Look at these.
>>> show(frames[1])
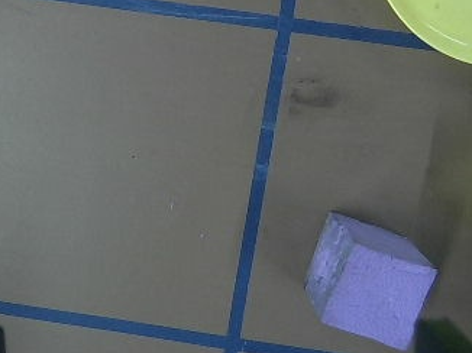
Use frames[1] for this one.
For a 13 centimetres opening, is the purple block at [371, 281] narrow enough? yes
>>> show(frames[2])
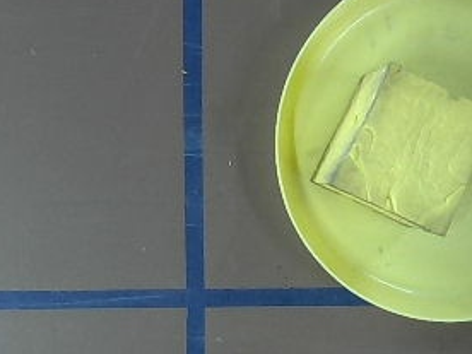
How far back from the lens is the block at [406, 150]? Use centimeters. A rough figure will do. 37
